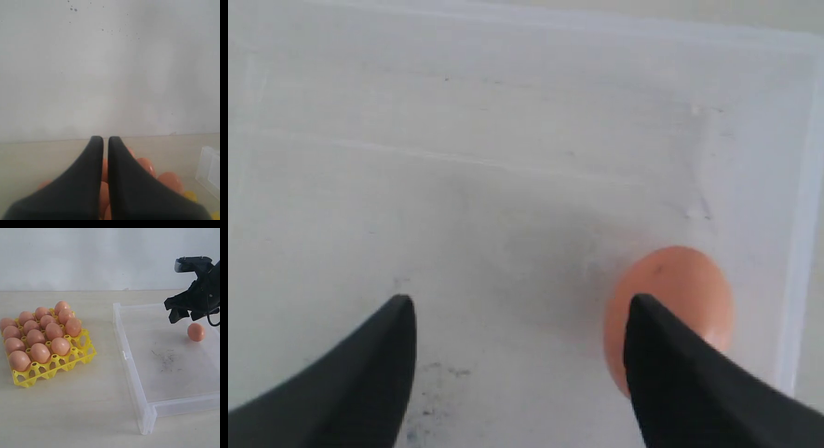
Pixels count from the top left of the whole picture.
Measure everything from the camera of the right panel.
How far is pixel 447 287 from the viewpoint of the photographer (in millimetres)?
205

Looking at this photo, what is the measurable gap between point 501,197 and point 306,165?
0.095 metres

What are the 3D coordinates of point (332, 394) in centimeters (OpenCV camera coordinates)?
(-3.0, 3.0, 7.3)

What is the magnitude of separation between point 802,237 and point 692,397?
0.140 m

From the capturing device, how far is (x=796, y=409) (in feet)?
0.235

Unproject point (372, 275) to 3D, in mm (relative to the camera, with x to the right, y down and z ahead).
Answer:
(-69, 32, 209)

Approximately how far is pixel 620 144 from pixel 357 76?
129 mm

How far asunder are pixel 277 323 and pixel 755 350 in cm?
20.8

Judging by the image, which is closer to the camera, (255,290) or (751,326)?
(751,326)

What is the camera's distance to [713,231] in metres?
0.195

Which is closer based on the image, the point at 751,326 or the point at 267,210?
the point at 751,326

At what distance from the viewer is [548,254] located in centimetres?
20.2

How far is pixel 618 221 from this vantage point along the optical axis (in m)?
0.200

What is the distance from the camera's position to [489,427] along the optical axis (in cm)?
19.6

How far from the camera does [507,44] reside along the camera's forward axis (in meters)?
0.212

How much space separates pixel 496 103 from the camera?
21.2 centimetres

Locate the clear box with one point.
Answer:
(507,187)
